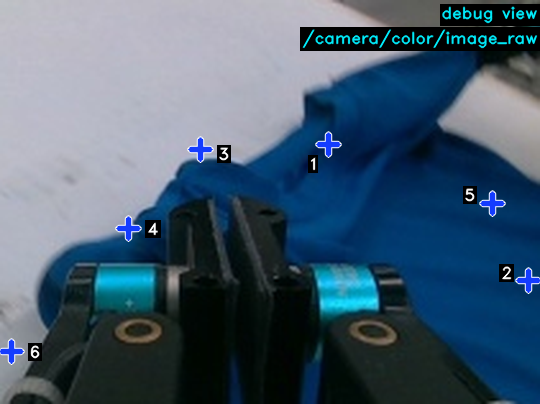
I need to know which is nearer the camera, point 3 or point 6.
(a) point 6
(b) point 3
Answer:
(a) point 6
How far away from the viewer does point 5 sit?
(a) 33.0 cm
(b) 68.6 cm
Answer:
(a) 33.0 cm
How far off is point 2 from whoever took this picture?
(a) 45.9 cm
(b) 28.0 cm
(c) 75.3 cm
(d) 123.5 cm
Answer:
(b) 28.0 cm
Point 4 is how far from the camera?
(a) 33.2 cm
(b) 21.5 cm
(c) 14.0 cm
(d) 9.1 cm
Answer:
(b) 21.5 cm
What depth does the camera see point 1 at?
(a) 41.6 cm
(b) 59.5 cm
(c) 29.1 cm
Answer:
(c) 29.1 cm
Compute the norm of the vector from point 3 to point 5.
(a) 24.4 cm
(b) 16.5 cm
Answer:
(b) 16.5 cm
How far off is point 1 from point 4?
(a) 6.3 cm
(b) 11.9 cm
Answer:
(b) 11.9 cm
